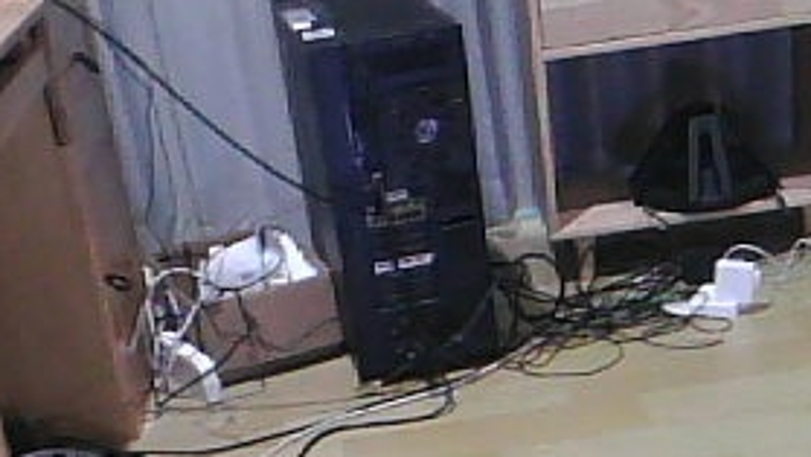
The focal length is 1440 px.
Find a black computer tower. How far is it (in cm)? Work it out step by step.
Location: (379, 100)
Endpoints: (313, 193), (476, 166)
Apparent size = sqrt((476 - 313)^2 + (193 - 166)^2) = 165 px
True size: about 27.6 cm
Distance = focal length * true size / apparent size = 1440 * 27.6 / 165 = 240.9 cm
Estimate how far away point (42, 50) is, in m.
2.077
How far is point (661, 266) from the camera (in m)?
2.816
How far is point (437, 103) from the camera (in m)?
2.299
